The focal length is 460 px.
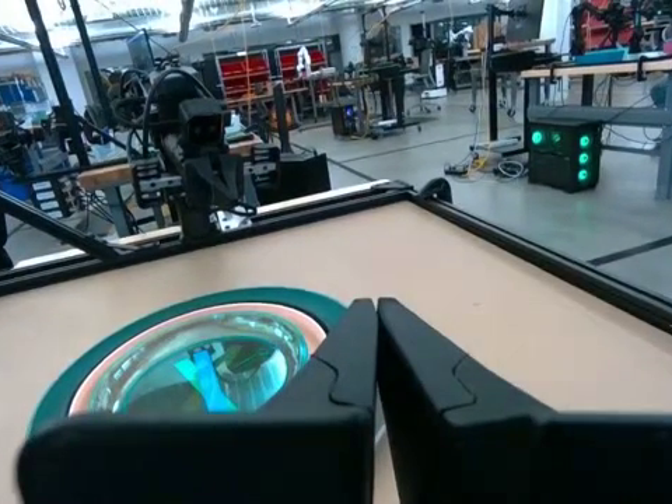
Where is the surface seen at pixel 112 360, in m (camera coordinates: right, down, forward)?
(-0.176, 0.086, 0.352)

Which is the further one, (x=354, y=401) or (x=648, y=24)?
(x=648, y=24)

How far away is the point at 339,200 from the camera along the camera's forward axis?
863 millimetres

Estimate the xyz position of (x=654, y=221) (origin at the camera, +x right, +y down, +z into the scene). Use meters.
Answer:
(1.836, -0.173, 2.625)

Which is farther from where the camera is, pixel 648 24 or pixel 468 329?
pixel 648 24

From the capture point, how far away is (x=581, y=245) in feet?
8.15

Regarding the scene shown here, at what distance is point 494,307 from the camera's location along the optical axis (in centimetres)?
45.4

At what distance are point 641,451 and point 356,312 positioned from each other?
2.57 inches

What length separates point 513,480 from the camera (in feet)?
0.14

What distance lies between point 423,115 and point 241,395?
18.692ft

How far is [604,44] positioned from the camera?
3390 millimetres

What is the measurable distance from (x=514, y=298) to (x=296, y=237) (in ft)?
1.24

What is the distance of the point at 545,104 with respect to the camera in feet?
12.44

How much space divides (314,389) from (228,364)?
1.036 ft

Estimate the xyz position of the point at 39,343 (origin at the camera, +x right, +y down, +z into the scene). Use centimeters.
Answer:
(-34.8, 10.8, 52.0)

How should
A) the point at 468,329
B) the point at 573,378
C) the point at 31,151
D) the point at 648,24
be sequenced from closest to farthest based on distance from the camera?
the point at 573,378
the point at 468,329
the point at 31,151
the point at 648,24

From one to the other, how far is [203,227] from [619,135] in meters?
4.12

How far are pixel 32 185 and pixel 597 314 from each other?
2422 mm

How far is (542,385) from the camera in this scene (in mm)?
340

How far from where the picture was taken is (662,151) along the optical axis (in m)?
2.89

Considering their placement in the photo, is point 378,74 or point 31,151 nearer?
point 31,151

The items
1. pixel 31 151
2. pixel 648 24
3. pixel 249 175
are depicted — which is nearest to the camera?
pixel 249 175

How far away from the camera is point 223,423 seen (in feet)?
0.12
